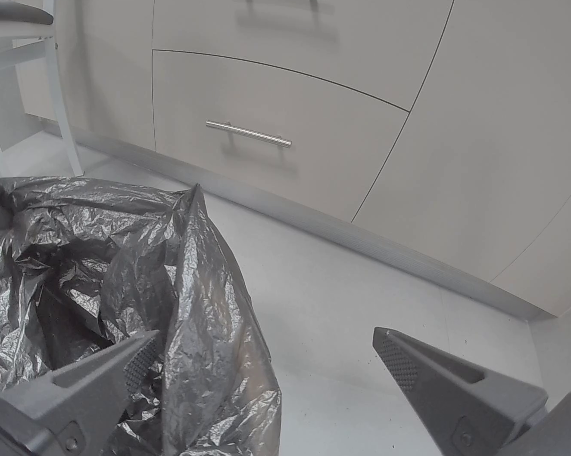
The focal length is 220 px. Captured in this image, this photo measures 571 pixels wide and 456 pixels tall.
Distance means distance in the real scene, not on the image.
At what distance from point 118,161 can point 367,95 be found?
2.289 ft

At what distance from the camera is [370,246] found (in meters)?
0.53

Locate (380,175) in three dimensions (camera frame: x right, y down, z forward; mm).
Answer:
(161, -87, 360)

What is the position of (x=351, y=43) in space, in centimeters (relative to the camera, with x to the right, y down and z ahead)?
(9.6, -25.0, 24.6)

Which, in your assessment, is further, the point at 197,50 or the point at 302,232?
the point at 302,232

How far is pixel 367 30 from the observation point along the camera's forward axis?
0.23m

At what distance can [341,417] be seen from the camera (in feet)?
0.92

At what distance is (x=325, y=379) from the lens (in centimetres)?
31.9

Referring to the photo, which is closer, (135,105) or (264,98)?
(264,98)

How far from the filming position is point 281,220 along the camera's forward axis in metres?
0.56

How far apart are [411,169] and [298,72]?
234mm

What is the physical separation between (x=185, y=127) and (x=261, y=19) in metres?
0.25

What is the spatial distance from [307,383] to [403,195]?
0.35 metres

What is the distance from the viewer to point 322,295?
0.44 metres

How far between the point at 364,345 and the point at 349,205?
0.26m

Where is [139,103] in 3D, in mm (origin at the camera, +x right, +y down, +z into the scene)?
(-307, -268, 376)

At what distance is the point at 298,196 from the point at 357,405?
0.38 meters

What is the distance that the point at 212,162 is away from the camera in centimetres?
43.3

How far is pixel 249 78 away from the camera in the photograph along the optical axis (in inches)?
12.20

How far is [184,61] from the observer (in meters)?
0.31

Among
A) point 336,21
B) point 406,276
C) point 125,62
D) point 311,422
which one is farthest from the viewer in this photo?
point 406,276

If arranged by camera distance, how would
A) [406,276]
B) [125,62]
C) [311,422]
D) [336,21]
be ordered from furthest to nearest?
[406,276], [125,62], [311,422], [336,21]

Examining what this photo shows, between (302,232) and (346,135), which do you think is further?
(302,232)
